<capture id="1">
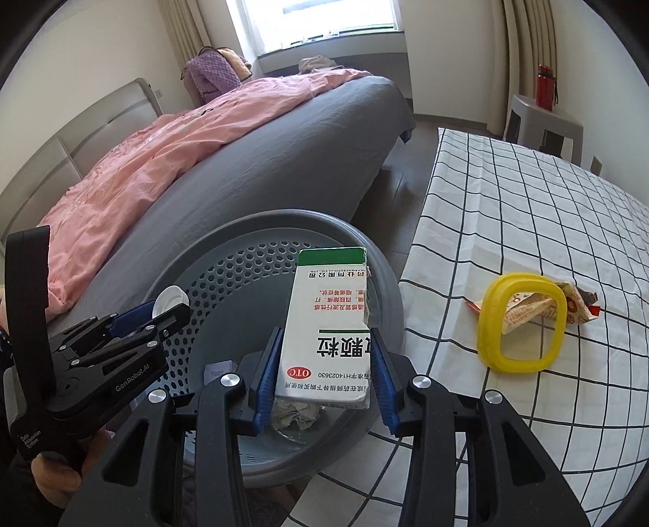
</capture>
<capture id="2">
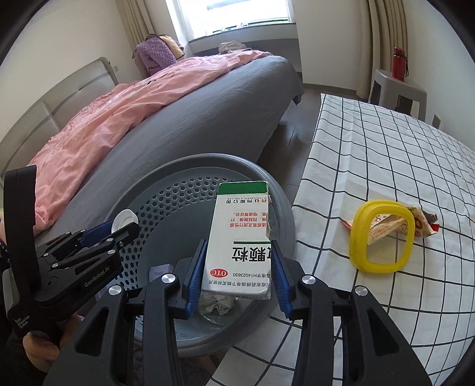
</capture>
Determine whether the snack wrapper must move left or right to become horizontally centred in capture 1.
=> left
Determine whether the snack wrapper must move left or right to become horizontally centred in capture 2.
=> left
